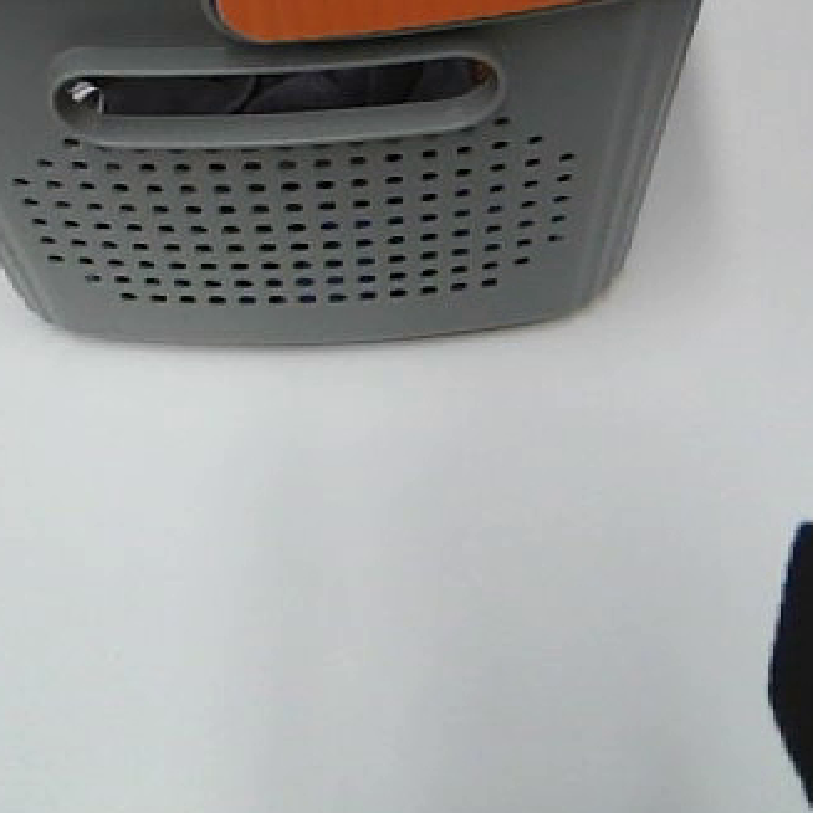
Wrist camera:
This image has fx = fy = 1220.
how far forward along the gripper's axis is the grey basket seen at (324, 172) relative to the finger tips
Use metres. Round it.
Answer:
Looks like 0.24 metres.
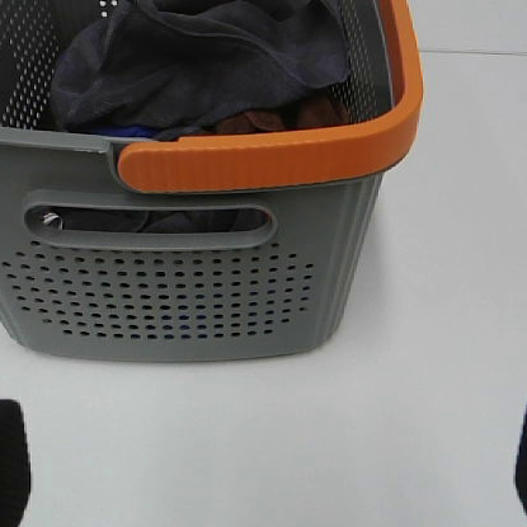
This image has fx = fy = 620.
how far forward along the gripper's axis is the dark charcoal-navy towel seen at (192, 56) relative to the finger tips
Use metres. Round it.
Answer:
Looks like 0.35 metres.
